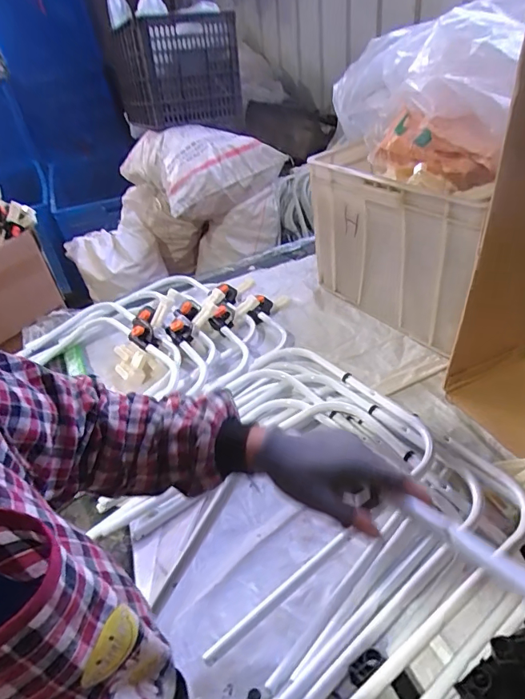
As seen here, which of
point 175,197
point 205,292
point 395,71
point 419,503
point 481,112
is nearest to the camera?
point 419,503

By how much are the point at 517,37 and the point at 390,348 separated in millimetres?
583

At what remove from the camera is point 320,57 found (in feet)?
6.323

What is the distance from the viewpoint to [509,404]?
2.940ft

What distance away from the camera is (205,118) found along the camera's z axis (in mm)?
1878

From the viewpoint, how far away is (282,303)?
119.7 centimetres

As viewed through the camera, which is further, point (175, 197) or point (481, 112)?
point (175, 197)

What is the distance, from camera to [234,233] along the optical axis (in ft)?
6.000

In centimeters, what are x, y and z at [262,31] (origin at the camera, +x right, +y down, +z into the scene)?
(-0.2, -162.1, 234.6)

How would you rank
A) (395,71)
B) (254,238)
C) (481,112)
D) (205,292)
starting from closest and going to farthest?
(481,112) < (395,71) < (205,292) < (254,238)

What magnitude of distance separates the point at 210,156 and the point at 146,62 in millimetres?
475

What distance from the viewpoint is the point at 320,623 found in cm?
58.4

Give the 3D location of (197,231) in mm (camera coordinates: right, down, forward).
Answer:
(-279, -504, 1966)

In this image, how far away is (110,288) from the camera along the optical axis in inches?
68.63

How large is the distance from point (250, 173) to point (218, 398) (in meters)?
1.417

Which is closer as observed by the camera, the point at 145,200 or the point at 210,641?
the point at 210,641

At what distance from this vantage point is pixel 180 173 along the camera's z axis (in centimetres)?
169.3

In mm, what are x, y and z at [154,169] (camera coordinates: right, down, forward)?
(-430, -721, 1838)

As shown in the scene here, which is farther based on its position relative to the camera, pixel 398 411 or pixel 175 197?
pixel 175 197

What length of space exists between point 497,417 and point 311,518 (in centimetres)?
44.6

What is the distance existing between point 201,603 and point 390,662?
9.84 inches

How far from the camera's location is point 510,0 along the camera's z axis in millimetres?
825

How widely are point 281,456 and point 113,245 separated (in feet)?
5.128
